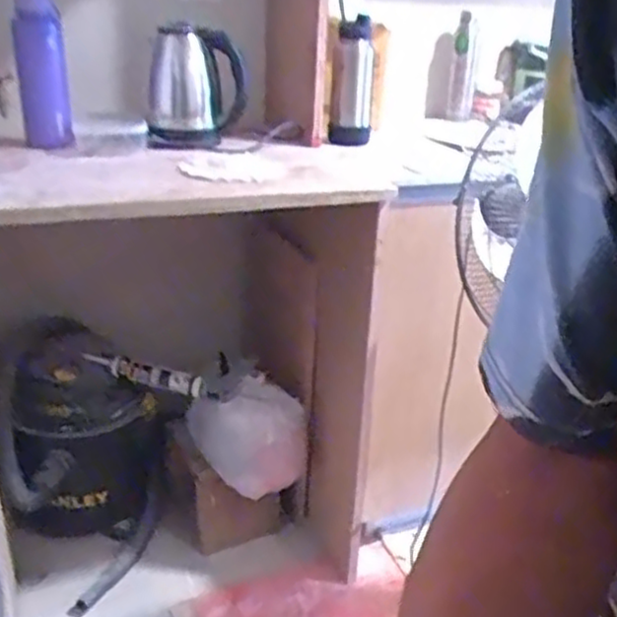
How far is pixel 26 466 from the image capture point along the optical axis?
69.26 inches

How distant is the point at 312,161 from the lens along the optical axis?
5.508 ft

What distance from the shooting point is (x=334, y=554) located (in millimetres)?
1906

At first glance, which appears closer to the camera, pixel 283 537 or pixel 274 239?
pixel 274 239

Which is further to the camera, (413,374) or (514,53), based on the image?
(514,53)

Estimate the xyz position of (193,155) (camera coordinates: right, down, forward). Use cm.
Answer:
(-25.8, -34.4, 167.1)

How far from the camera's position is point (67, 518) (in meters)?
1.855

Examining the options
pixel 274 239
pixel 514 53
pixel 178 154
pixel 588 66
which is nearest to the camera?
pixel 588 66

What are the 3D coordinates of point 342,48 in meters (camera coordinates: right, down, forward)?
(0.075, -0.576, 1.650)

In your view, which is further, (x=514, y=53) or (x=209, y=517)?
(x=514, y=53)

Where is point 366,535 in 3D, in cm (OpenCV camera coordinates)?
(15.0, 59.0, 190.8)

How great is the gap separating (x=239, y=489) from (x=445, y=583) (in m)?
1.539

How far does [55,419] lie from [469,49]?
144.9cm

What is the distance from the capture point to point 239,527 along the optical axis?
1.886 metres

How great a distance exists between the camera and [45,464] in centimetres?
180.6

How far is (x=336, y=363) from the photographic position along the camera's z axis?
1878mm

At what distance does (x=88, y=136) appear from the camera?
1773 mm

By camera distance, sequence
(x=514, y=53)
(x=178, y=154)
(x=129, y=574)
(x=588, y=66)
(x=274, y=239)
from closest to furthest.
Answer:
1. (x=588, y=66)
2. (x=274, y=239)
3. (x=178, y=154)
4. (x=129, y=574)
5. (x=514, y=53)

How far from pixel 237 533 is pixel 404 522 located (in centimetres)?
44.6

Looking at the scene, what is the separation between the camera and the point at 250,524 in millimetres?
1915

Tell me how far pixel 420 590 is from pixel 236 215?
3.665 feet

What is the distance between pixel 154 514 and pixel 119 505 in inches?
4.26

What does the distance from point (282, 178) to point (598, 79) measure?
50.32 inches
